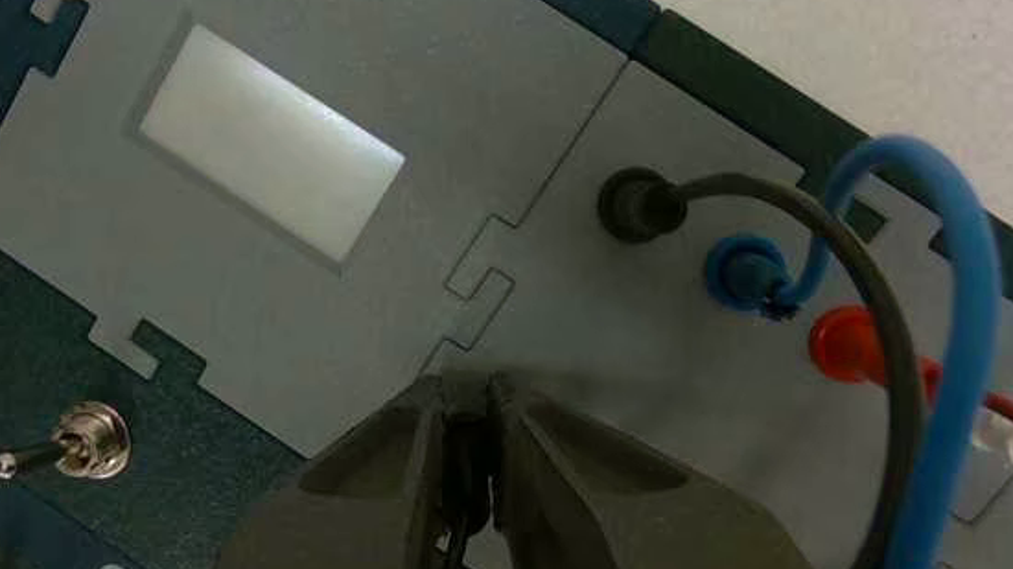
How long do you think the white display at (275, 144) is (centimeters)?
4.9 centimeters.
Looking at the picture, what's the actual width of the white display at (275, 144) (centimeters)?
Somewhere near 2.4 centimeters.
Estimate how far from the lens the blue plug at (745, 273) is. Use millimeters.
Approximately 140 millimeters.
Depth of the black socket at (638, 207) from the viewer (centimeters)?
Somewhere near 13.9 centimeters.
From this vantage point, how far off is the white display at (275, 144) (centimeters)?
Somewhere near 15.2 centimeters.
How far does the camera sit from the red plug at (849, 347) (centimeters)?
13.8 centimeters, roughly.
